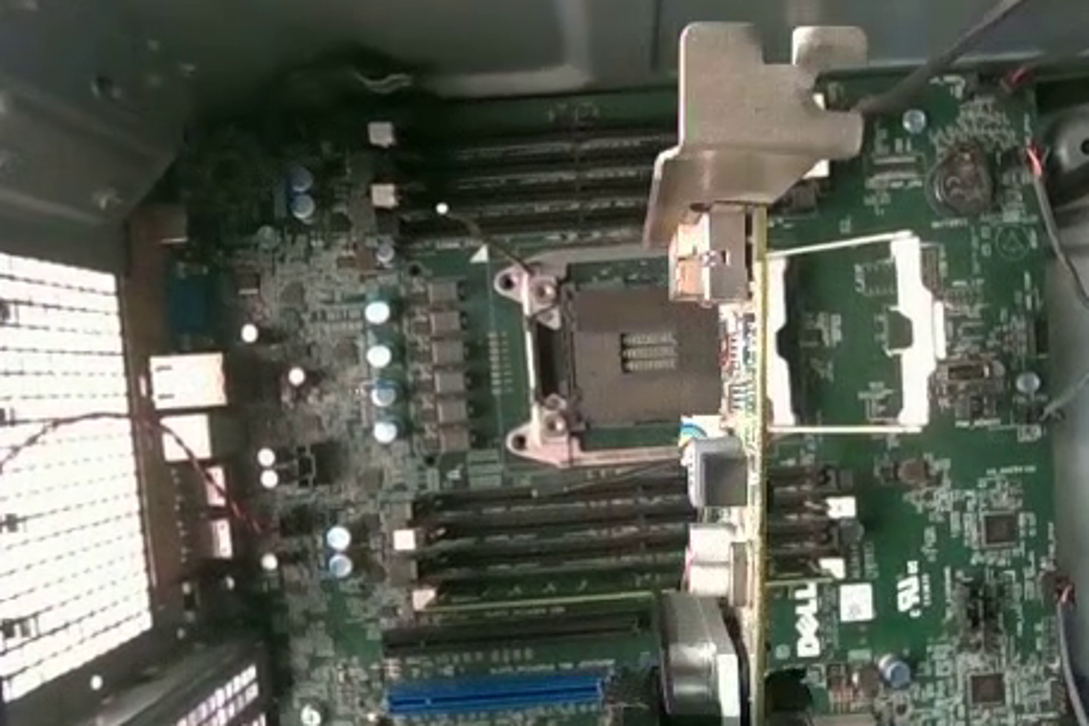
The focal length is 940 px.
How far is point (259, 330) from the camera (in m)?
0.327
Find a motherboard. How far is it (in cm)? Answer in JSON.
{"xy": [481, 407], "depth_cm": 33.1}
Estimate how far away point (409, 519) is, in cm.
31.5
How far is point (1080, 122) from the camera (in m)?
0.346
